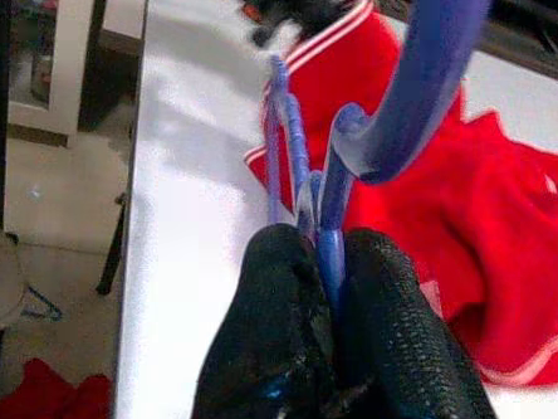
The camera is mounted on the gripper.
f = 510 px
Could you check which is nearer to the camera, point (373, 28) or point (132, 399)?
1) point (373, 28)
2) point (132, 399)
2) point (132, 399)
Could you check which is nearer to the camera, point (297, 278) or point (176, 160)?
1) point (297, 278)
2) point (176, 160)
1) point (297, 278)
Could you check which is nearer to the camera, point (197, 50) or point (54, 312)?
1) point (54, 312)
2) point (197, 50)
2) point (197, 50)
I want to know how far point (304, 16) is from the camera.
1) 494 mm
2) 300 mm
3) 183 mm
4) 111 mm
2) 300 mm
